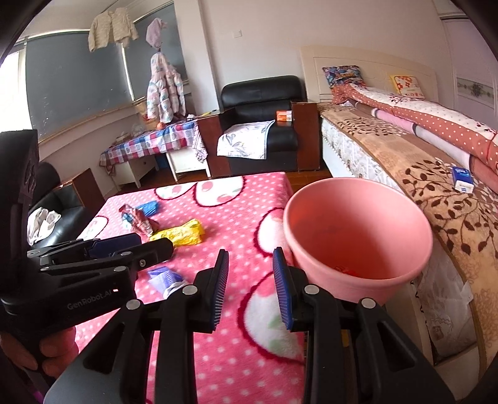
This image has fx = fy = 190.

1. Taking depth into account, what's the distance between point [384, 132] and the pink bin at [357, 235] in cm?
54.9
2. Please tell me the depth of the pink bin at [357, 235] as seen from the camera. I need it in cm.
34.4
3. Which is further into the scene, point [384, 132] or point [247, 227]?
point [384, 132]
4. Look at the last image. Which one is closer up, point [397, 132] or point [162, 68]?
point [397, 132]
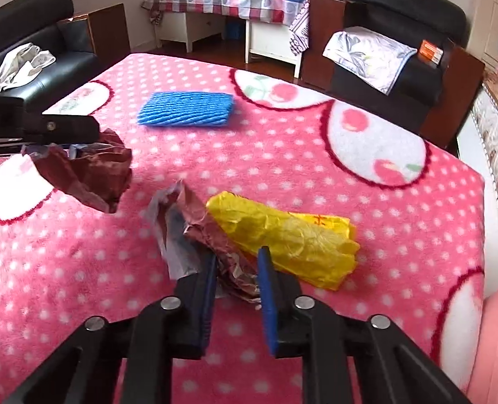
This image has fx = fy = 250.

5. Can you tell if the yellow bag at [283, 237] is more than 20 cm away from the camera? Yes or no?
no
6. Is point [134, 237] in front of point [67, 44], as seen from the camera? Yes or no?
yes
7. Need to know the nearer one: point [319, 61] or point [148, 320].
point [148, 320]
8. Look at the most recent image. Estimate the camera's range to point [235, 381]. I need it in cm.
10.6
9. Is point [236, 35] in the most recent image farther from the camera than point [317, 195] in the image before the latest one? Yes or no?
yes
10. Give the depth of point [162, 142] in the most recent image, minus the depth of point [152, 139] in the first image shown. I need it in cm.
-128.8
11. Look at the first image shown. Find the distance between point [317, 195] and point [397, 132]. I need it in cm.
59.5
